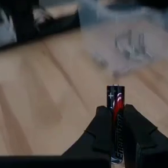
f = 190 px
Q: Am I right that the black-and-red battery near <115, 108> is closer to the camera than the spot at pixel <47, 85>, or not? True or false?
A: True
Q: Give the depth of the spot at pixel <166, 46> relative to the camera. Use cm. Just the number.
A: 47.2
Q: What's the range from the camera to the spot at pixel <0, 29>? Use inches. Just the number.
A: 20.4
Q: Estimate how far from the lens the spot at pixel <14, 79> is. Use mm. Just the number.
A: 409
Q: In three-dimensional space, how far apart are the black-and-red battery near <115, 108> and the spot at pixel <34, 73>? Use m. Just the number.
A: 0.347
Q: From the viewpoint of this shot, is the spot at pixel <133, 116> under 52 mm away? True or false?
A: False
